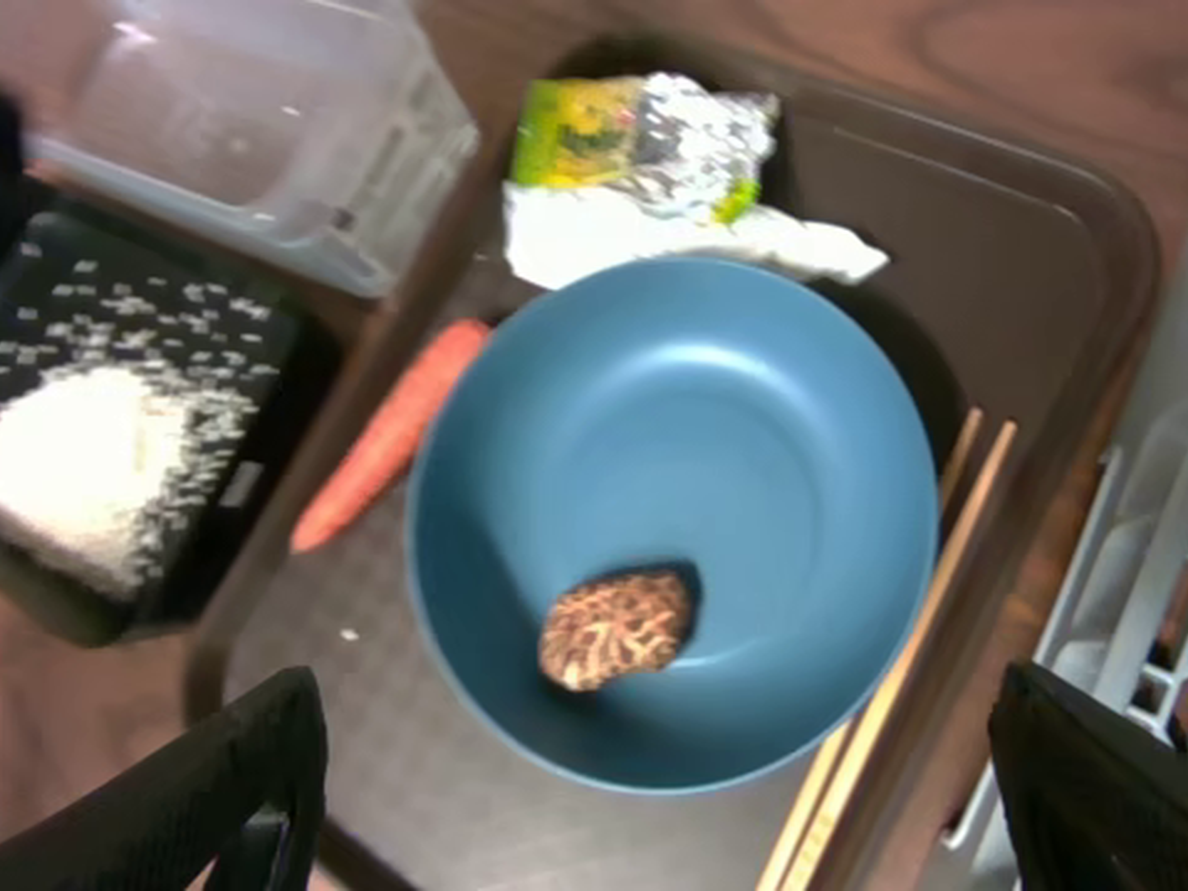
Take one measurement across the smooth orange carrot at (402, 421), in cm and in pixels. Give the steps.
Physical size ≈ 12.9 cm
Endpoints: (312, 548), (474, 321)
Size in the image = sqrt((474 - 312)^2 + (548 - 321)^2) = 279 px
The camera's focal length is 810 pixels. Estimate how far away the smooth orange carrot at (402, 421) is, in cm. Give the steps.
Distance = focal length * physical size / size in the image = 810 * 12.9 / 279 = 37.5 cm
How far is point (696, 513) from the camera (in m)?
0.341
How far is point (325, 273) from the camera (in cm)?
39.3
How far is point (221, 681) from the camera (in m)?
0.373
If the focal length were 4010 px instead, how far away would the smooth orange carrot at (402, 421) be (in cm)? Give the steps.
Distance = focal length * physical size / size in the image = 4010 * 12.9 / 279 = 185.4 cm
